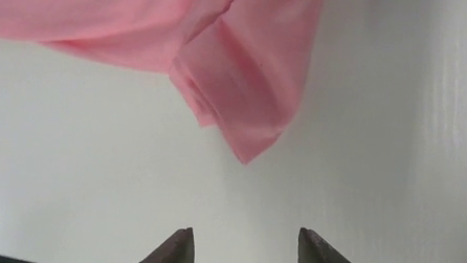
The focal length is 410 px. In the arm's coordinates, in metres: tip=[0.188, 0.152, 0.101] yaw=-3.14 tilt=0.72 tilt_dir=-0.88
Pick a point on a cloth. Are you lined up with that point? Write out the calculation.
Cloth: at (217, 13)
Where the gripper would land, going straight down: (320, 169)
Error right in the image ~ -0.050 m
Error up in the image ~ 0.078 m
Image right, in the arm's axes = (cos(yaw), sin(yaw)) = (cos(-3.14), sin(-3.14)) = (-1.000, -0.002)
Image up, in the arm's axes = (-sin(yaw), cos(yaw)) = (0.002, -1.000)
Move = error right * image right + error up * image up = -0.050 * (-1.000, -0.002) + 0.078 * (0.002, -1.000) = (0.050, -0.078) m
Goal = tip + move = (0.188, 0.152) + (0.050, -0.078) = (0.238, 0.074) m
Length of the move = sqrt(0.050**2 + (-0.078)**2) = 0.093 m
Lined up (within 0.02 m)? 0.093 >= 0.02, so no
